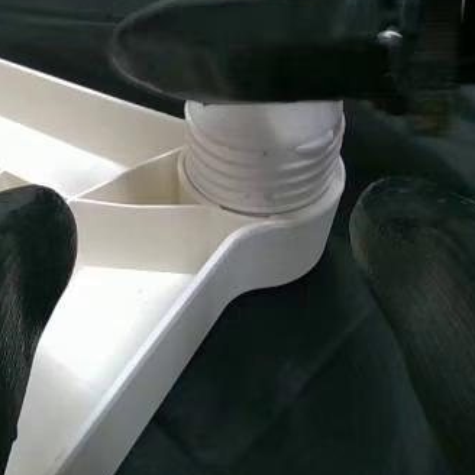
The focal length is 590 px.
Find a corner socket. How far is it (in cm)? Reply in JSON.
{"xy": [259, 170], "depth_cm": 17.6}
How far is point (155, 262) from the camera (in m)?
0.19
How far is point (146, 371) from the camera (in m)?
0.15
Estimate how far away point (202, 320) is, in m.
0.17
